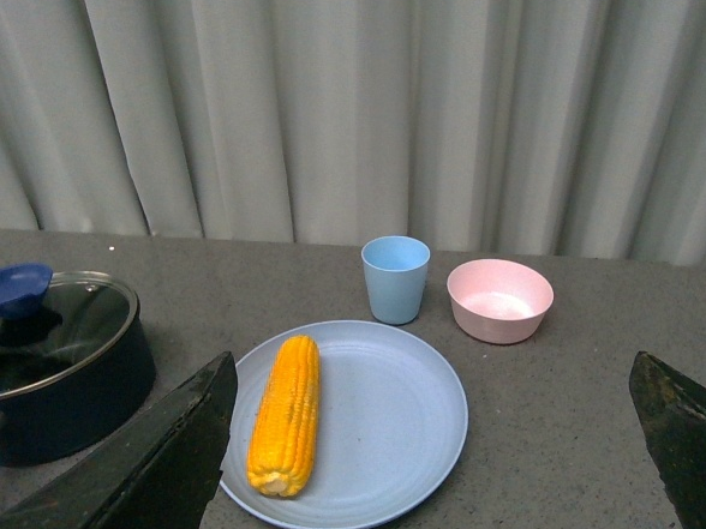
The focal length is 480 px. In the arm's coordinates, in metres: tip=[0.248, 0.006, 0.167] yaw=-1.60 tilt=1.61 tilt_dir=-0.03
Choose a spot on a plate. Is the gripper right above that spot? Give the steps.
Plate: at (384, 418)
Where the gripper would land: below the picture
Offset right in the picture ~ -0.014 m
Offset up in the picture ~ 0.242 m
Picture right, in the arm's axes = (cos(yaw), sin(yaw)) = (cos(-1.60), sin(-1.60)) = (-0.029, -1.000)
Picture up, in the arm's axes = (-sin(yaw), cos(yaw)) = (1.000, -0.029)
Move = offset right * picture right + offset up * picture up = -0.014 * (-0.029, -1.000) + 0.242 * (1.000, -0.029) = (0.242, 0.007) m
Goal = tip + move = (0.248, 0.006) + (0.242, 0.007) = (0.490, 0.013) m
Length of the move = sqrt(0.242**2 + 0.007**2) = 0.242 m
Lined up (within 0.02 m)? 0.242 >= 0.02, so no
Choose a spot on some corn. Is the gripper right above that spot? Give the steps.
Corn: at (287, 413)
Where the gripper would land: below the picture
Offset right in the picture ~ -0.091 m
Offset up in the picture ~ 0.202 m
Picture right, in the arm's axes = (cos(yaw), sin(yaw)) = (cos(-1.60), sin(-1.60)) = (-0.029, -1.000)
Picture up, in the arm's axes = (-sin(yaw), cos(yaw)) = (1.000, -0.029)
Move = offset right * picture right + offset up * picture up = -0.091 * (-0.029, -1.000) + 0.202 * (1.000, -0.029) = (0.205, 0.085) m
Goal = tip + move = (0.248, 0.006) + (0.205, 0.085) = (0.453, 0.091) m
Length of the move = sqrt(0.205**2 + 0.085**2) = 0.222 m
Lined up (within 0.02 m)? 0.222 >= 0.02, so no
